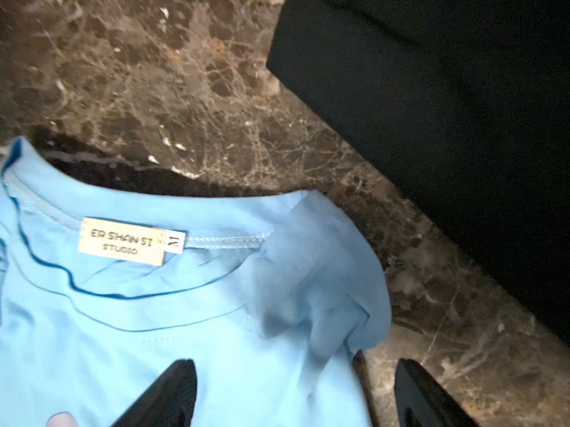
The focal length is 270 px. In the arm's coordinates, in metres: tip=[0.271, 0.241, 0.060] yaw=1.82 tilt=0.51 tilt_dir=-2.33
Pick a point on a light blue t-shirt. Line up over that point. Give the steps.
Light blue t-shirt: at (269, 301)
Spot straight below the gripper: (310, 330)
Offset right in the picture: about -0.019 m
Offset up in the picture: about 0.012 m
Picture right, in the arm's axes = (cos(yaw), sin(yaw)) = (cos(1.82), sin(1.82)) = (-0.247, 0.969)
Picture up, in the arm's axes = (-sin(yaw), cos(yaw)) = (-0.969, -0.247)
Move = offset right * picture right + offset up * picture up = -0.019 * (-0.247, 0.969) + 0.012 * (-0.969, -0.247) = (-0.007, -0.021) m
New position = tip + move = (0.271, 0.241) + (-0.007, -0.021) = (0.264, 0.220) m
Length of the move = sqrt((-0.007)^2 + (-0.021)^2) = 0.022 m
Lined up already (within 0.02 m)? 0.022 >= 0.02, so no
